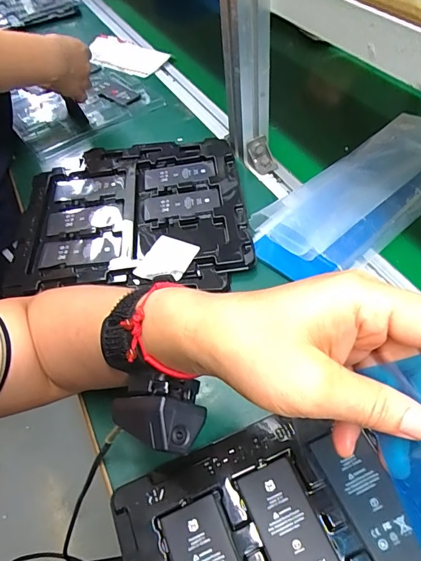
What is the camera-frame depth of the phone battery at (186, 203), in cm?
49.2
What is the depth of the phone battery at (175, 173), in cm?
52.9
